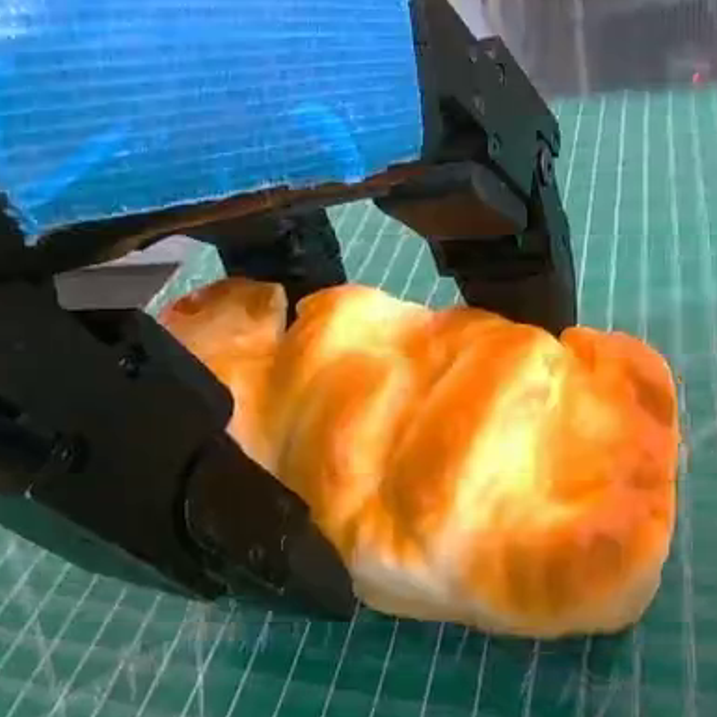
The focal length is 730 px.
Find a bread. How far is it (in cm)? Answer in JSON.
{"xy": [464, 470], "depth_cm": 12.2}
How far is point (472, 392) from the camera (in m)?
0.13
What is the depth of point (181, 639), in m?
0.16
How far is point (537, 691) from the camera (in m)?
0.14
